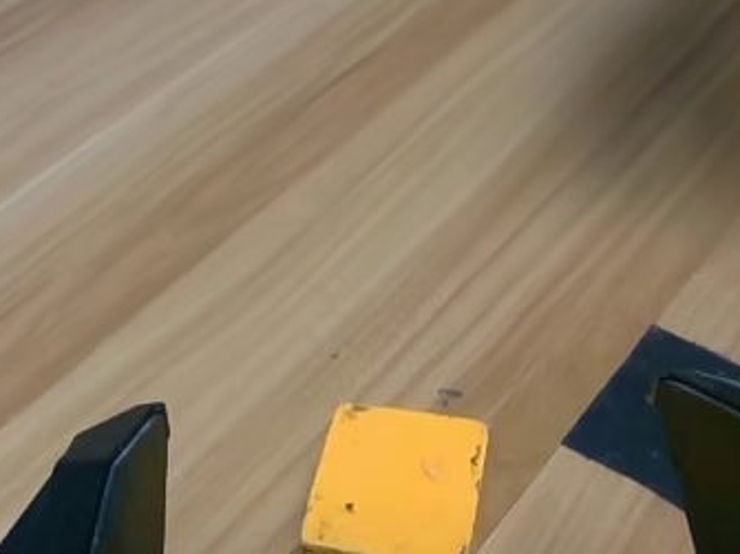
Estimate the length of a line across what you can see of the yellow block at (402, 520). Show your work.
Physical size ≈ 3.7 cm
Endpoints: (307, 509), (474, 529)
Size in the image = sqrt((474 - 307)^2 + (529 - 509)^2) = 168 px
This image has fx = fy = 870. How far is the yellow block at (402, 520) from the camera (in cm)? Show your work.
Depth = focal length * physical size / size in the image = 870 * 3.7 / 168 = 19.2 cm
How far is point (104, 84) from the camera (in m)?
0.355
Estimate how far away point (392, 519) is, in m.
0.190
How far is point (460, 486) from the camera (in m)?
0.193
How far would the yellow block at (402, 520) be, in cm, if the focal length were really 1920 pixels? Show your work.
Depth = focal length * physical size / size in the image = 1920 * 3.7 / 168 = 42.3 cm
